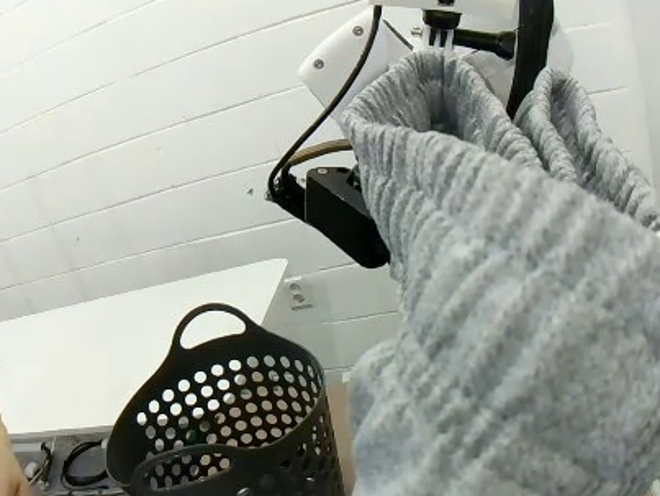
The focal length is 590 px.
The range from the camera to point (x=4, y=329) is 1.54 m.
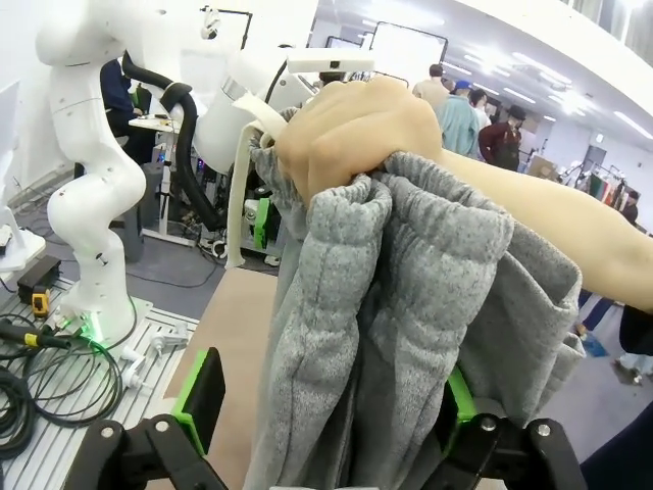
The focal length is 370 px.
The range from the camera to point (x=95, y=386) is 0.64 m.
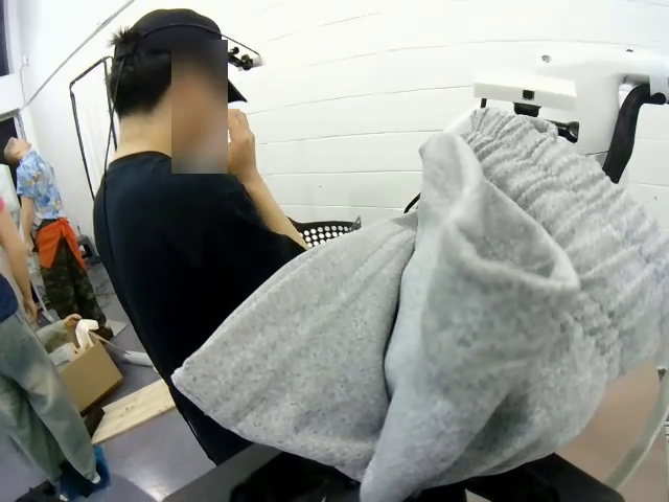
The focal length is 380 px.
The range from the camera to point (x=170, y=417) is 1.85 m.
